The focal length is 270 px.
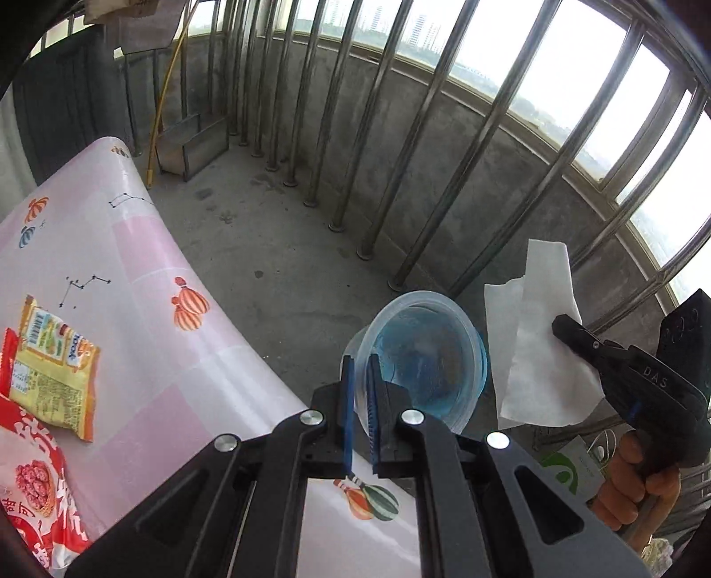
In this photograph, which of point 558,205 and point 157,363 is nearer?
point 157,363

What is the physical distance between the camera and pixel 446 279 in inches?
32.13

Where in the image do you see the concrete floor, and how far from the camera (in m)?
[276,249], 0.814 m

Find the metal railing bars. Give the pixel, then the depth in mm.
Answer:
(472, 156), 436 mm

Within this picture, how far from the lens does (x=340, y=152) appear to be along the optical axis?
31.49 inches

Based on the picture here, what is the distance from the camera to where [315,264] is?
0.818 meters

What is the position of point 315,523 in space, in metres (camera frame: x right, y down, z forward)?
(-0.026, 0.146, 0.132)

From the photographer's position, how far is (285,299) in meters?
0.737

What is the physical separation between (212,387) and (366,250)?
709mm

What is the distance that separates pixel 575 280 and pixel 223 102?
164.6 cm

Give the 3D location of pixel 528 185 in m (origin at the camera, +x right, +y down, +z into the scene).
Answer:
(0.384, -0.254, 0.481)

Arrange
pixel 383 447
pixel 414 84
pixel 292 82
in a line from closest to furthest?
pixel 383 447 → pixel 414 84 → pixel 292 82

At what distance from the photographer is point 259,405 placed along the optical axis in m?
0.180

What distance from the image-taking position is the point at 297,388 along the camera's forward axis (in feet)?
2.042

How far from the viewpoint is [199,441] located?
14.1cm

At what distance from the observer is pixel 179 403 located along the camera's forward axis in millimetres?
150

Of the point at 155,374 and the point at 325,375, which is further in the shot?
the point at 325,375

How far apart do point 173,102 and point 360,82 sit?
3.367 feet

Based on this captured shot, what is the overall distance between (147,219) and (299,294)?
525 mm
